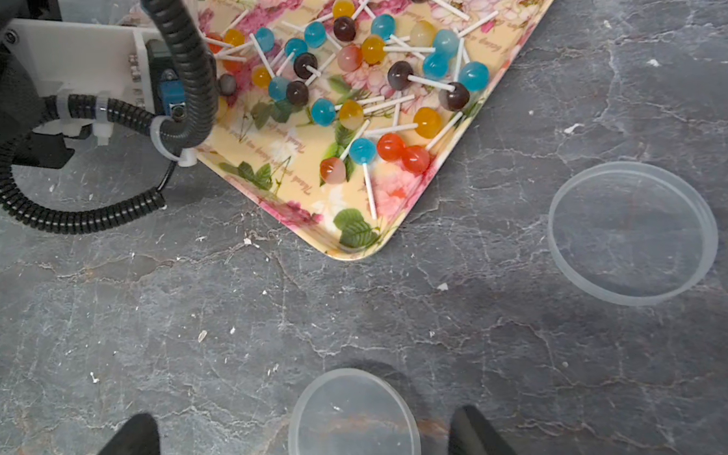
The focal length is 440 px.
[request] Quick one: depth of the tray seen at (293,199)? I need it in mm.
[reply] 247 mm.
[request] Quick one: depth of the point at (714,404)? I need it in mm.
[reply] 180 mm.
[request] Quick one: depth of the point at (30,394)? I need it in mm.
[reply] 251 mm.
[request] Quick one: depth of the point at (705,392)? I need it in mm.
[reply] 181 mm.
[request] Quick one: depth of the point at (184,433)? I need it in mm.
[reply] 220 mm.
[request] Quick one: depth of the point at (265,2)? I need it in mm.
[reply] 305 mm.
